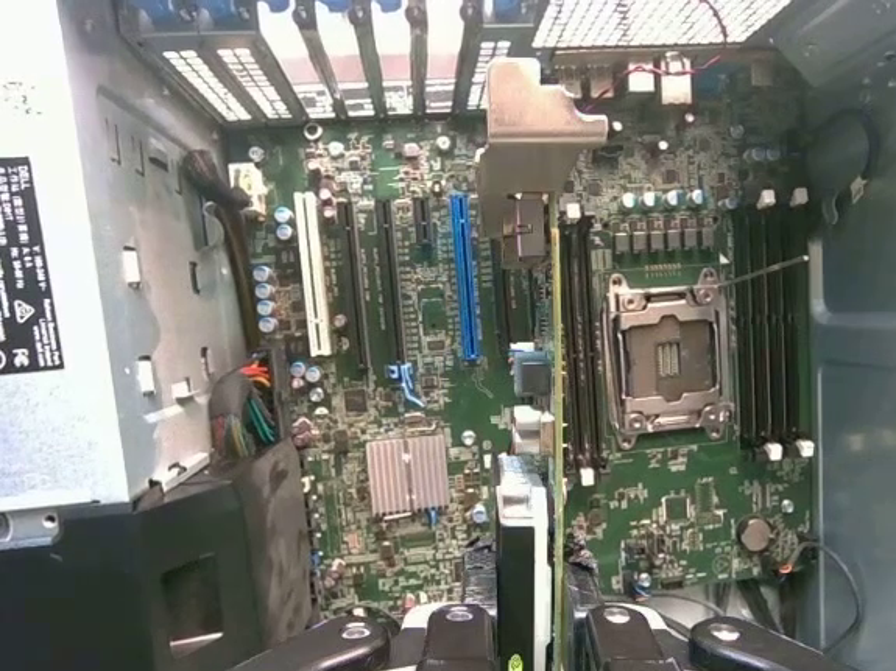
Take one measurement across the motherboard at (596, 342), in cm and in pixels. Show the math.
Real size ~ 30.5 cm
Edge pixels: (287, 386), (806, 313)
Size in the image = sqrt((806 - 287)**2 + (386 - 313)**2) = 524 px
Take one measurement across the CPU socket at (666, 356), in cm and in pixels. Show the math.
Real size ~ 8.3 cm
Edge pixels: (662, 288), (672, 430)
Size in the image = sqrt((672 - 662)**2 + (430 - 288)**2) = 142 px
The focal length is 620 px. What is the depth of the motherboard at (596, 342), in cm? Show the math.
Depth = focal length * real size / size in the image = 620 * 30.5 / 524 = 36.1 cm
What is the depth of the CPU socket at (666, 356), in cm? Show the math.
Depth = focal length * real size / size in the image = 620 * 8.3 / 142 = 36.2 cm
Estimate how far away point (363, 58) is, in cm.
25.2
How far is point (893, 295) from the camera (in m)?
0.31
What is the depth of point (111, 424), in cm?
19.3
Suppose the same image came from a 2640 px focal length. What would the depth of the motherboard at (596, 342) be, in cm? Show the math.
Depth = focal length * real size / size in the image = 2640 * 30.5 / 524 = 153.7 cm
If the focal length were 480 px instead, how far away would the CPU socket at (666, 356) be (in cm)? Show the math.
Depth = focal length * real size / size in the image = 480 * 8.3 / 142 = 28.1 cm
